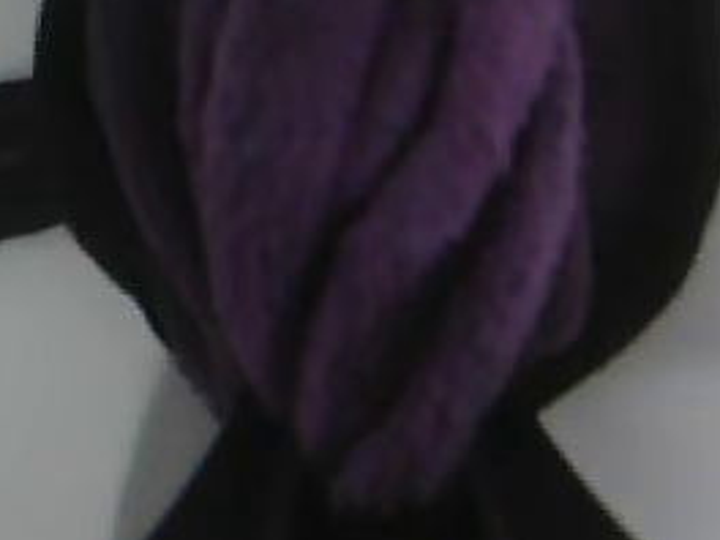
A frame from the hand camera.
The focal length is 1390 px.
line length the surface at (696,268) to the surface at (75,304): 73 millimetres
the surface at (9,527) camera range: 175 millimetres
the surface at (683,287) depth value: 156 millimetres
the surface at (582,429) z-depth: 161 millimetres
more distant: the surface at (75,304) or the surface at (290,426): The surface at (75,304)
the surface at (582,429) / the surface at (683,287) distance: 20 millimetres
